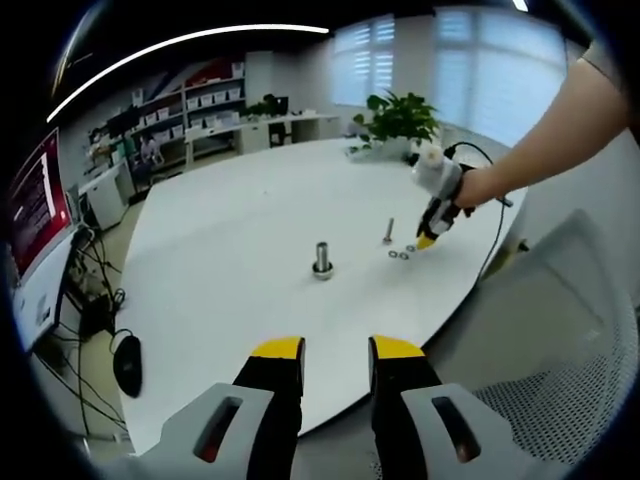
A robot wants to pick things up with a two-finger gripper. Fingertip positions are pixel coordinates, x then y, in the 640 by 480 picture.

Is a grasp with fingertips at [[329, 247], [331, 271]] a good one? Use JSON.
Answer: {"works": true}

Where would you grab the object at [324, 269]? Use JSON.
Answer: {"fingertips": [[306, 261], [337, 259]]}

